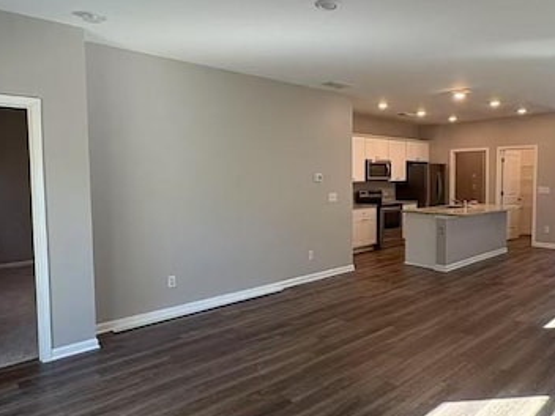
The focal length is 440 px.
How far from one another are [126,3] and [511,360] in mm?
3978

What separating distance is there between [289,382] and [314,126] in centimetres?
383

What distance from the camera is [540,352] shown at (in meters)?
3.53

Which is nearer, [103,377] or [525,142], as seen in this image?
[103,377]

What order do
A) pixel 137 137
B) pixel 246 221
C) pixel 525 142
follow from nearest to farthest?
pixel 137 137 < pixel 246 221 < pixel 525 142

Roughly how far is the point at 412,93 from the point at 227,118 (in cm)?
286

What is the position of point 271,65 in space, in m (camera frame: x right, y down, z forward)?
(-0.04, -1.57, 4.86)

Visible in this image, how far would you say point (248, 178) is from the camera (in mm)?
5441

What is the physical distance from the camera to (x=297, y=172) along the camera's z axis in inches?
236

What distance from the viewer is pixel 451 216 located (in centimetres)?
651

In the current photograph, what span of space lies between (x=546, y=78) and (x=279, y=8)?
3880 millimetres

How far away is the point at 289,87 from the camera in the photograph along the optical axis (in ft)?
19.1

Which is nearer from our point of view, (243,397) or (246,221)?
(243,397)

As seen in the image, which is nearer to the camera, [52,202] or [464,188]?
[52,202]

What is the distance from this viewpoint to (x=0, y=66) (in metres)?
3.49

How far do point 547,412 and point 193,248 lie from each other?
3618 millimetres

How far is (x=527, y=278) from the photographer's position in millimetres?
5993

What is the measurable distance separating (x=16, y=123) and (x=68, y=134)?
4872 millimetres

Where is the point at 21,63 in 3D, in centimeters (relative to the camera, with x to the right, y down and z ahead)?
(-193, -111, 359)

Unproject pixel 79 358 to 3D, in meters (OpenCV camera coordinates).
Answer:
(-1.60, 1.24, 3.86)

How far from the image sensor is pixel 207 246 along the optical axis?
512 centimetres

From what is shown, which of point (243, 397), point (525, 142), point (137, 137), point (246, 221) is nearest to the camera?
point (243, 397)

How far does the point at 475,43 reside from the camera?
12.7 feet
